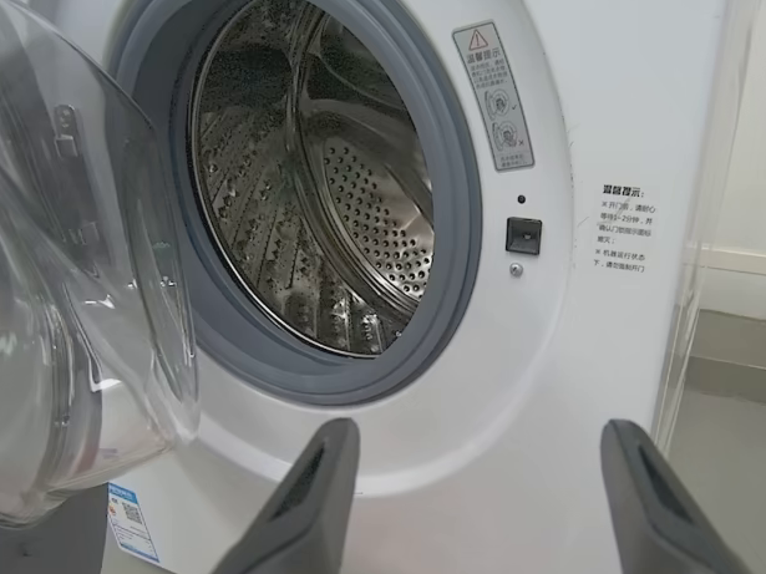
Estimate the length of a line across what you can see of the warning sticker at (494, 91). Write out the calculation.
Physical size ≈ 8.0 cm
Edges: (473, 26), (519, 168)
Size in pixels = √((519 - 473)² + (168 - 26)²) = 149 px
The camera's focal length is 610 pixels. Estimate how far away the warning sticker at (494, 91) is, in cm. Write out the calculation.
Distance from the camera = focal length × physical size / size in pixels = 610 × 8.0 / 149 = 32.8 cm
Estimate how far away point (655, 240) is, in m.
0.320
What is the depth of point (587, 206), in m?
0.327
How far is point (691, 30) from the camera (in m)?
0.277
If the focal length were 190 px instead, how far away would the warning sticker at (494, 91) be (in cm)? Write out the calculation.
Distance from the camera = focal length × physical size / size in pixels = 190 × 8.0 / 149 = 10.2 cm
